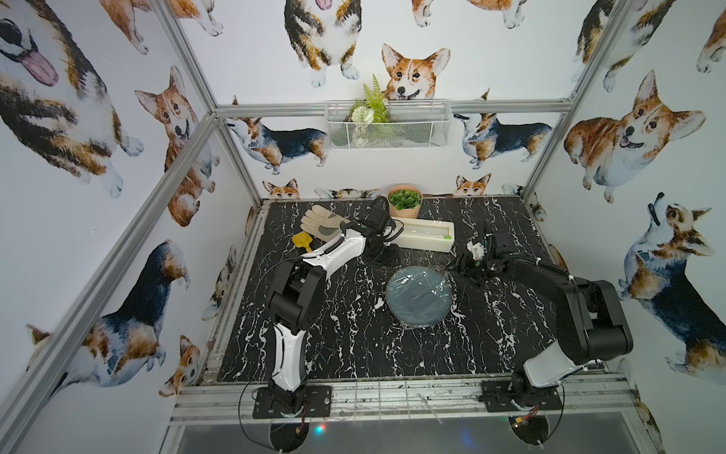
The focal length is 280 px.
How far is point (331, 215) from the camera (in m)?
1.167
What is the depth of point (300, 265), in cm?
55.6
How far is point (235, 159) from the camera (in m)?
1.067
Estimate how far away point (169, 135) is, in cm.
75.4
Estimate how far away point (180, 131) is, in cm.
79.8
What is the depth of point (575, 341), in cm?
47.1
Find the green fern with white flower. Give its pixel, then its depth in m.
(372, 108), 0.835 m
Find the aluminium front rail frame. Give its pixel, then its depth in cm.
(589, 398), 76.7 cm
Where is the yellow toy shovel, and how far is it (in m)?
(302, 239), 1.088 m
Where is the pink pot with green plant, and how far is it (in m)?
(404, 201), 1.034 m
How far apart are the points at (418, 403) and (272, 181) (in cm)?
97.8
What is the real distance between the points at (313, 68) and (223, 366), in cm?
92.1
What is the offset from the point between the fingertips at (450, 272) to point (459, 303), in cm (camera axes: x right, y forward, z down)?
3.0, -0.6, 10.1
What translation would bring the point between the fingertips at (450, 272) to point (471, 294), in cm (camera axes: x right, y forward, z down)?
7.5, 1.5, 7.7
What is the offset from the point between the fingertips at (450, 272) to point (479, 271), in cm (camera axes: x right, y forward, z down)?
5.5, -12.0, -2.4
